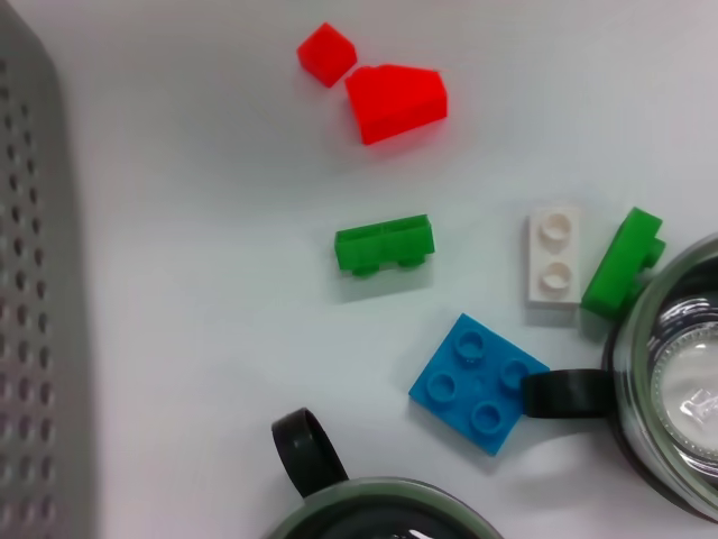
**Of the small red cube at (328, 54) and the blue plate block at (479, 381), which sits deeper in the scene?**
The small red cube

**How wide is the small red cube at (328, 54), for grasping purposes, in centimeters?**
1.8 centimeters

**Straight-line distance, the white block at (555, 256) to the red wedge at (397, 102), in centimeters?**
7.4 centimeters

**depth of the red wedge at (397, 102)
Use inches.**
9.2 inches

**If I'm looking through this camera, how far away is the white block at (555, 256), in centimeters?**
21.8 centimeters

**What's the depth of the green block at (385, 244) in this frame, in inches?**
8.6 inches

